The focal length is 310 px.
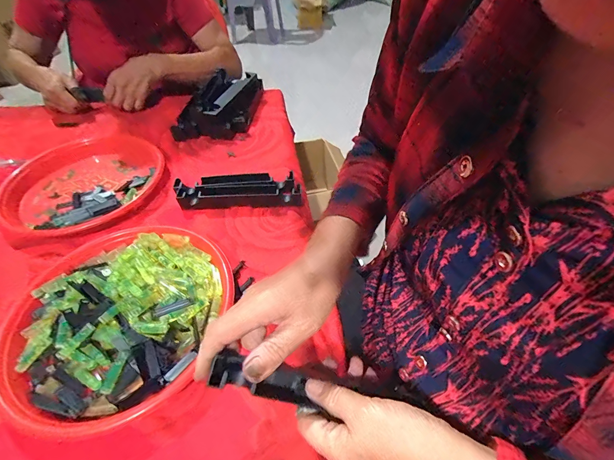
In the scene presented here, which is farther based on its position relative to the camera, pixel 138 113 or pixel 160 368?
pixel 138 113

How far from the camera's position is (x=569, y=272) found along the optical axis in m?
0.152

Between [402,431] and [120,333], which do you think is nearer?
[402,431]

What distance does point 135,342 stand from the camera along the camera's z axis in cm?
33.9

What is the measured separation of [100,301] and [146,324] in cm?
6.7

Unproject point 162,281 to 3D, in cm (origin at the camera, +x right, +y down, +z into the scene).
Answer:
(-17.8, 6.4, 38.7)

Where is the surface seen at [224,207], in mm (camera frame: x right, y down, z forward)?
(-132, -36, 500)

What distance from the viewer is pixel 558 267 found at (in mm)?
156

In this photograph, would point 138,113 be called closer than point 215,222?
No

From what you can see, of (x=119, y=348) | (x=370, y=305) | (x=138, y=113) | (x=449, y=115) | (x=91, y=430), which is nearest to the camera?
(x=449, y=115)

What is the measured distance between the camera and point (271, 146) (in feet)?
2.058

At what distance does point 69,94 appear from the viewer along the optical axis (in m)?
0.651

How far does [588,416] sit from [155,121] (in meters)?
0.874

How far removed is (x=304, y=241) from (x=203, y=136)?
1.118ft

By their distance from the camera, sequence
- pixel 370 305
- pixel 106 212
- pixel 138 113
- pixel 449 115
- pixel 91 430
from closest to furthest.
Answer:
pixel 449 115 < pixel 91 430 < pixel 370 305 < pixel 106 212 < pixel 138 113

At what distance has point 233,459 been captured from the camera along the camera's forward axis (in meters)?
0.291

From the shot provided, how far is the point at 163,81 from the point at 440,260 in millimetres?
769

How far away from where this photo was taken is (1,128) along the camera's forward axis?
0.648 meters

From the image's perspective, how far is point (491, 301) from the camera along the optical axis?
0.199 metres

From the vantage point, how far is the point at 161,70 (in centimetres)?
72.1

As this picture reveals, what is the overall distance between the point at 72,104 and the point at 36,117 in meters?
0.081

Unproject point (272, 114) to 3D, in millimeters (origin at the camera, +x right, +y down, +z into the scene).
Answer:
(-79, -265, 718)

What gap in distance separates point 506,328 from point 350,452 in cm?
14.0
